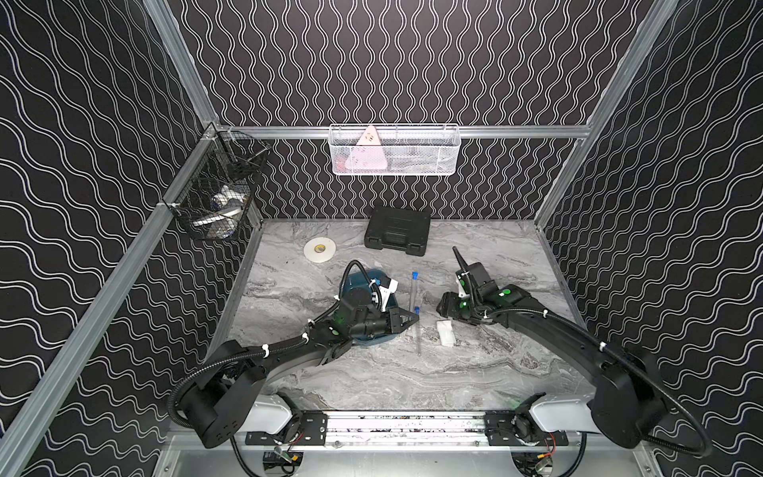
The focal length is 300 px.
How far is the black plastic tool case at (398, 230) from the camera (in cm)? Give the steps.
Opposite edges: (367, 225), (428, 235)
Physical size ≈ 23.7 cm
Size in the image = √((428 − 367)² + (235 − 225)²) = 62 px
Distance = focal length × physical size / size in the image = 300 × 23.7 / 62 = 114.7 cm
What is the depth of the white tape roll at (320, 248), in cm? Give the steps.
Opposite edges: (306, 242), (333, 255)
Physical size ≈ 11.8 cm
Size in the image = √((333 − 306)² + (255 − 242)²) = 30 px
Distance = focal length × physical size / size in the image = 300 × 11.8 / 30 = 118.0 cm
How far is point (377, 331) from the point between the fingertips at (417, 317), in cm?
12.8
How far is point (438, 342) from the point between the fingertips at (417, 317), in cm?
17.4
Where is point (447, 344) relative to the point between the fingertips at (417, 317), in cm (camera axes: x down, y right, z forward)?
10.7, 10.4, 11.8
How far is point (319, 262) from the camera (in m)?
1.10
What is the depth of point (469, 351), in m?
0.89
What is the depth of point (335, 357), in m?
0.64
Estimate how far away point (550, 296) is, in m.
1.01
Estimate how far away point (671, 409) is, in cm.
44.4
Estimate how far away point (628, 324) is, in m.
0.80
